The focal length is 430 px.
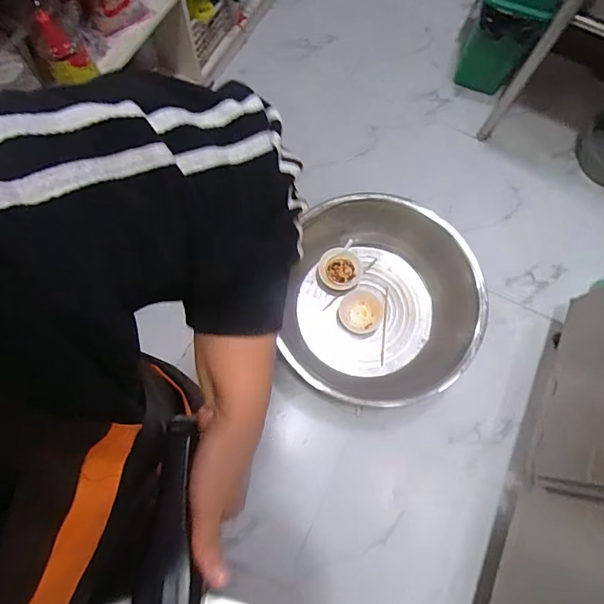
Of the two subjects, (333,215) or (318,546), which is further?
(333,215)

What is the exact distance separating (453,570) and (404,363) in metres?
0.55

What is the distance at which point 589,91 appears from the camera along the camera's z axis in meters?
1.52

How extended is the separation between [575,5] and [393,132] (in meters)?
0.59

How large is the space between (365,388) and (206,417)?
91.0 cm

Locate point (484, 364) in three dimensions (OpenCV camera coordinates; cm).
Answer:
(53.5, 18.3, 125.1)

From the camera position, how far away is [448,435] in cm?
120.7

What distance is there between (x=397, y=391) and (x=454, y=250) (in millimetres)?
434

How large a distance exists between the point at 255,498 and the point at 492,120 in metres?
1.43

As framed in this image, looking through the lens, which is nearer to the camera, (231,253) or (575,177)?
(231,253)

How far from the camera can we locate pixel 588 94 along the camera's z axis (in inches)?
60.25

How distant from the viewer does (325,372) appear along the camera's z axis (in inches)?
49.58

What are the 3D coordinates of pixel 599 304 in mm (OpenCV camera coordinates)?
(1087, 9, 1558)

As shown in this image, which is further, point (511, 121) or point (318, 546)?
point (511, 121)

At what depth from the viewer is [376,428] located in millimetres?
1237

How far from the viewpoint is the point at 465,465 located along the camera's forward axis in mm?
1183

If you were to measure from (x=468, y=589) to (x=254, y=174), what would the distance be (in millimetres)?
1261

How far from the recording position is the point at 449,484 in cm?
117.3

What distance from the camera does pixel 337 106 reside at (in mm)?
1541

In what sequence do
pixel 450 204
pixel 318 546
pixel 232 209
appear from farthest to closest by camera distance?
1. pixel 450 204
2. pixel 318 546
3. pixel 232 209

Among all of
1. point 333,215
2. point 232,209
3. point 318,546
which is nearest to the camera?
point 232,209

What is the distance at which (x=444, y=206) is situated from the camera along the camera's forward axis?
147.2 cm

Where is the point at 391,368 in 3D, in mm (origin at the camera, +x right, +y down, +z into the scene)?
(267, 199, 1270)
